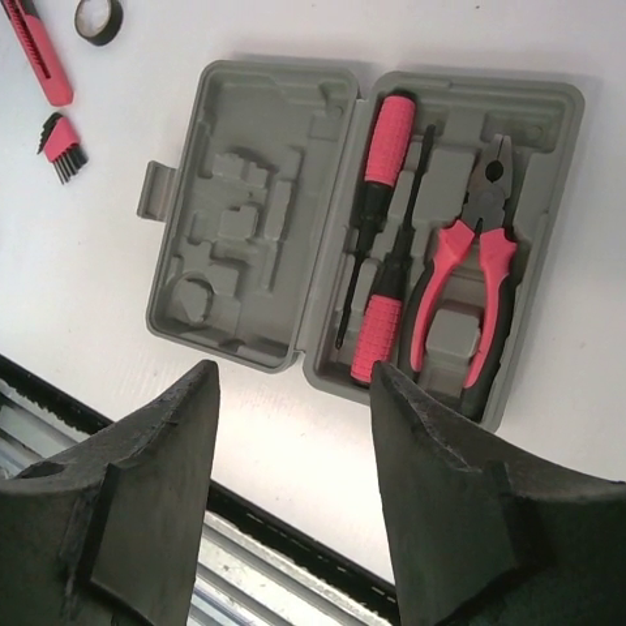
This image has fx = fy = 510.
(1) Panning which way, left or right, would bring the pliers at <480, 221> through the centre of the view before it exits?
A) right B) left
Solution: A
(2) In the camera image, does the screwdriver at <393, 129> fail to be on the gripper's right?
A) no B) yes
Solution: A
